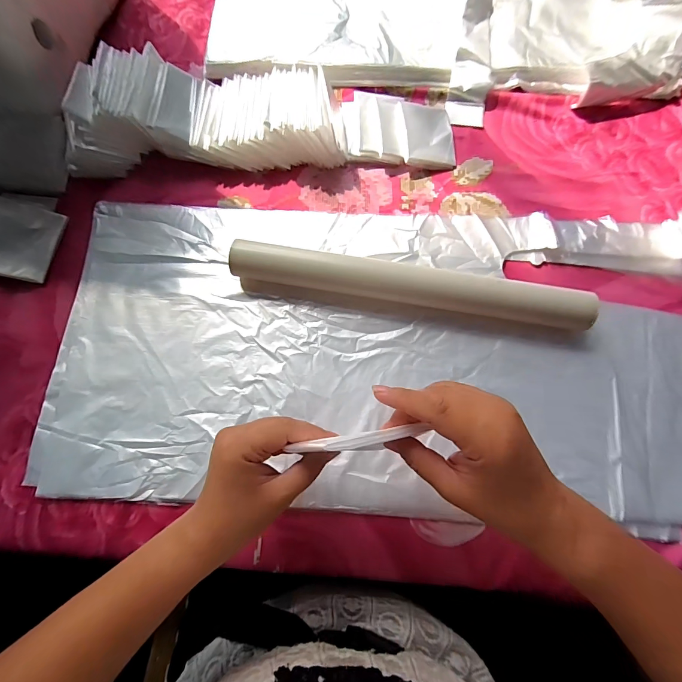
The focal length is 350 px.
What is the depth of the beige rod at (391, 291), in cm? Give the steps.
Opposite edges: (228, 263), (598, 317)
Real size ≈ 38.1 cm
Size in the image = sqrt((598 - 228)^2 + (317 - 263)^2) = 374 px
Depth = focal length * real size / size in the image = 350 * 38.1 / 374 = 35.7 cm
